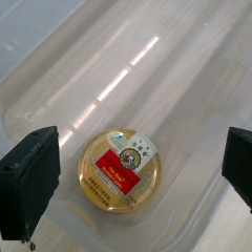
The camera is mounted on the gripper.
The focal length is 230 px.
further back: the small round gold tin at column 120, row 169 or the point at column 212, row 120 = point at column 212, row 120
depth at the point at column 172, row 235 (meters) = 0.200
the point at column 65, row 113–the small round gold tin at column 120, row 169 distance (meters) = 0.084
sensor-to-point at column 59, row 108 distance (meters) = 0.229
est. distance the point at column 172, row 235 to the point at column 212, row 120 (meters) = 0.117
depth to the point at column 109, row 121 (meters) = 0.227
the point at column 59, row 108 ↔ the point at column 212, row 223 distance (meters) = 0.180
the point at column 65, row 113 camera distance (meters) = 0.228
